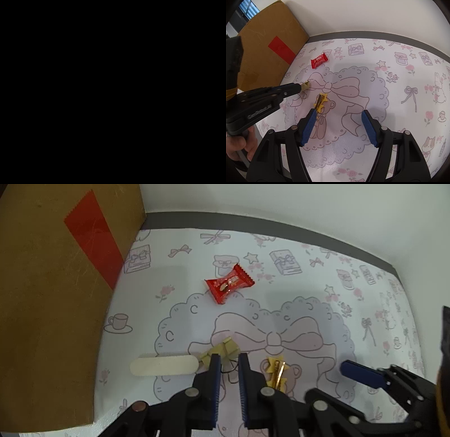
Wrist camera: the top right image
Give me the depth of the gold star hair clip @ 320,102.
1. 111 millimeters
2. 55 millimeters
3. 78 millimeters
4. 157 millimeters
4.

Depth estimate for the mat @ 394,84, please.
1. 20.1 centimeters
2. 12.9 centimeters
2.

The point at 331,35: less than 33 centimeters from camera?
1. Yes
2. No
1.

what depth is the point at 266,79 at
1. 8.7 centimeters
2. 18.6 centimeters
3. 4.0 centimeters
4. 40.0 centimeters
2.

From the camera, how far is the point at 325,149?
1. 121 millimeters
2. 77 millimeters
1.

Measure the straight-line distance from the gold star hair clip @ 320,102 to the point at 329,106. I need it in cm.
1.9 centimeters

